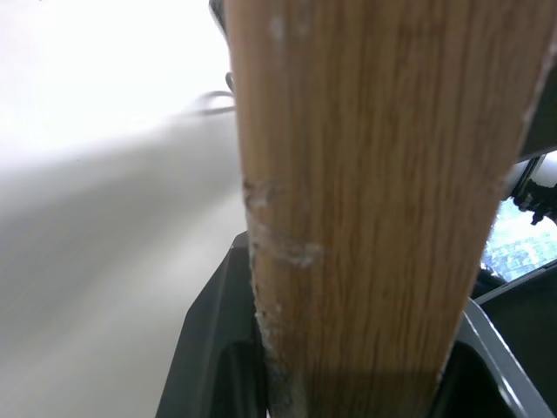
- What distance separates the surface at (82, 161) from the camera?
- About 16.0 centimeters
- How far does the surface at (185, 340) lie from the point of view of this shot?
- About 6.1 centimeters
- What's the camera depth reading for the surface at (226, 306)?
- About 6.4 centimeters
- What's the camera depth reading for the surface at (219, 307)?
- About 6.3 centimeters
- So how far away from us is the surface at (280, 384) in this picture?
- About 6.1 centimeters
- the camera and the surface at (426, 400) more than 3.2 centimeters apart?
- Yep
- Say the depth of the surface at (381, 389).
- About 5.9 centimeters
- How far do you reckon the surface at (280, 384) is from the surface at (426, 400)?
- About 2.6 centimeters
